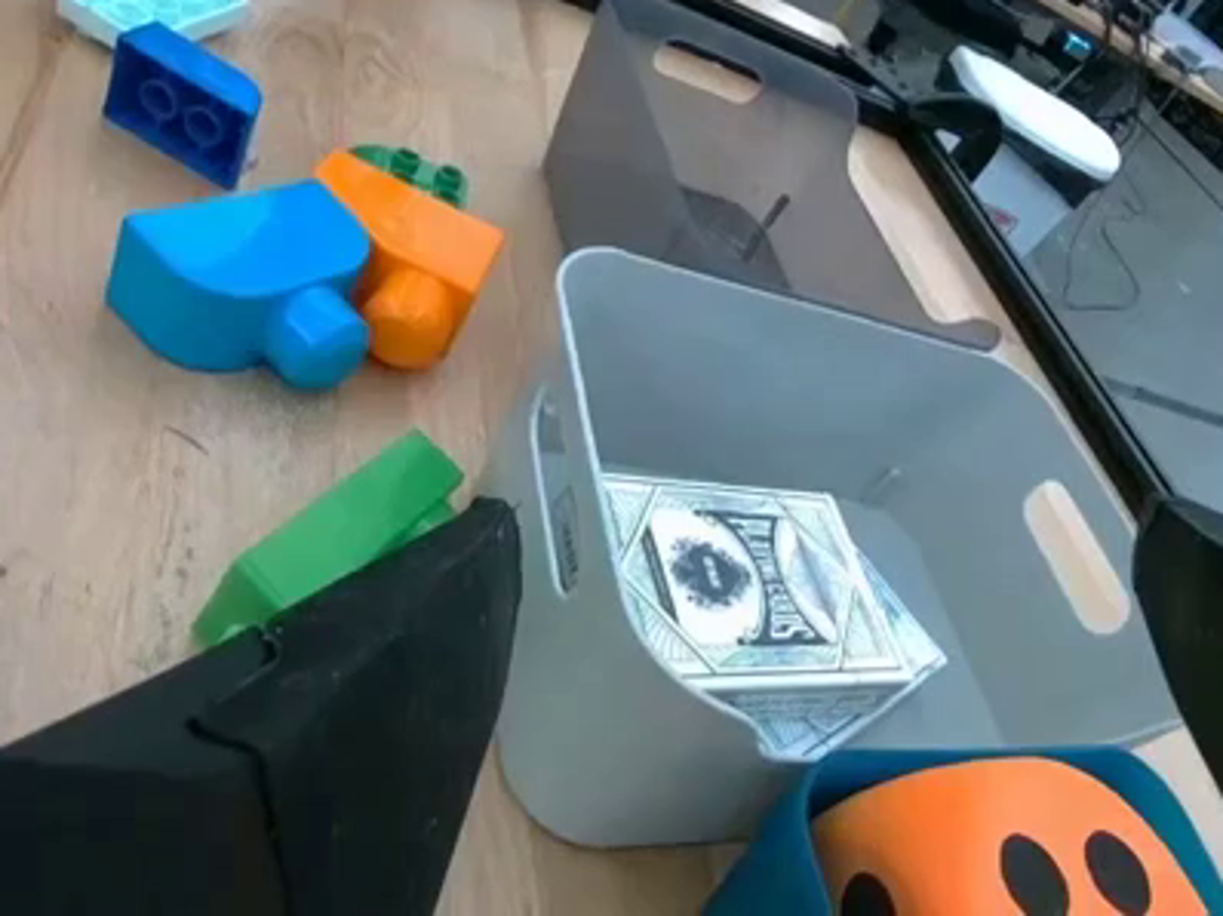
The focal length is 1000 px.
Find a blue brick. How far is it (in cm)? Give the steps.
Pixel: (182, 99)
Opposite edges: (114, 59), (249, 138)
Apparent size = √((249 - 114)² + (138 - 59)²) = 156 px
Actual size ≈ 4.8 cm
Depth = focal length · actual size / apparent size = 1000 · 4.8 / 156 = 30.8 cm
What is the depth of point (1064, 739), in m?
0.32
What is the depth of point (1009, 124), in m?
1.96
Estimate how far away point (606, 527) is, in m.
0.21
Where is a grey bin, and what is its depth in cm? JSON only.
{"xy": [714, 382], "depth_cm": 32.2}
